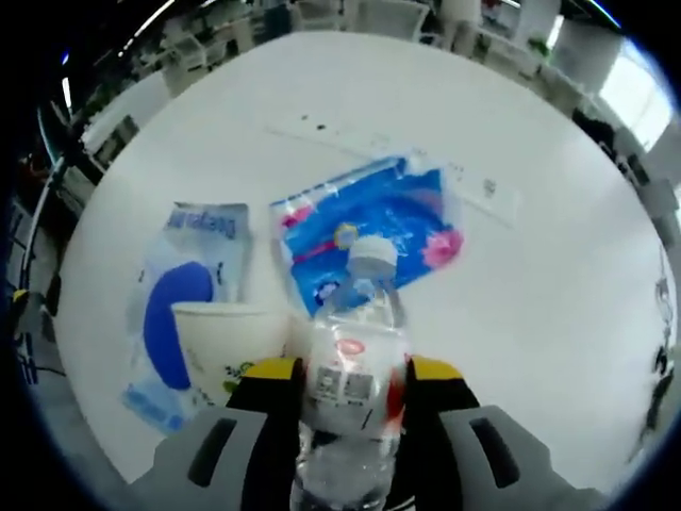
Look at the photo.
The image puts the blue packet at pixel column 372, row 229 at a depth of 6.4 inches.
The distance between the lens and the flat plastic bag at pixel column 165, row 328 is 5.3 inches.
Measured in 3D, the distance from the point at column 166, row 343 to the point at column 385, row 390 is 6.8 inches.
Of the point at column 283, row 144 and the point at column 276, row 80, the more remote from the camera is the point at column 276, row 80.
Between the point at column 320, row 294 and the point at column 450, row 180, the more distant from the lens is the point at column 450, row 180.
